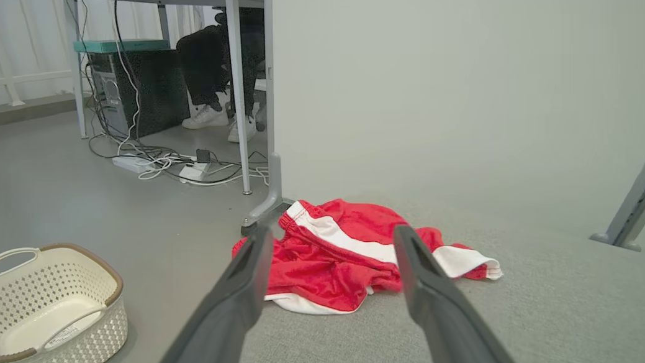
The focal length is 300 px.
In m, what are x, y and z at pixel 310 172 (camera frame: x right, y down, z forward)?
(-0.042, -0.029, 1.040)

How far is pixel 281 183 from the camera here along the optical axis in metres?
1.11

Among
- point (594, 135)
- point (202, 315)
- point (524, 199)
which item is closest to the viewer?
point (202, 315)

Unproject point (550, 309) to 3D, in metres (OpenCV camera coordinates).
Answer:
(0.239, 0.133, 0.288)

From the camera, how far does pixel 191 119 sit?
2232mm

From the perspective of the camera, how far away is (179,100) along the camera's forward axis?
2233 mm

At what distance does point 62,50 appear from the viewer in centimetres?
244.3

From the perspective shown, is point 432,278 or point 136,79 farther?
point 136,79

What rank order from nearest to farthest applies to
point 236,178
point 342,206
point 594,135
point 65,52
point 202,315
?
point 202,315 → point 342,206 → point 594,135 → point 236,178 → point 65,52

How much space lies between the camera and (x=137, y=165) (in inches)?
58.71

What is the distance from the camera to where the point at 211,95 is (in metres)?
2.23

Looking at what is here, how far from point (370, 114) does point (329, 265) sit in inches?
24.41

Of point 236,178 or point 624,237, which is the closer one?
point 624,237

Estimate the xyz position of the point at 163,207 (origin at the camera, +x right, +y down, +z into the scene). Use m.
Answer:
(-0.610, 0.100, 1.187)

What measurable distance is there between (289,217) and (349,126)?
23.18 inches

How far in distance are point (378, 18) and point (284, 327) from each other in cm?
75.2

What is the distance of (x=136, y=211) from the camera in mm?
1151

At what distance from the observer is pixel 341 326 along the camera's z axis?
27.8 centimetres

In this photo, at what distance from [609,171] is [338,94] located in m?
0.70

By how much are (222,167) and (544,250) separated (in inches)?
57.30

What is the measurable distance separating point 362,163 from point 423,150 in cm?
18.7

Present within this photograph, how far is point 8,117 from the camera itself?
6.852 feet

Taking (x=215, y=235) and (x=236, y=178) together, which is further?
(x=236, y=178)
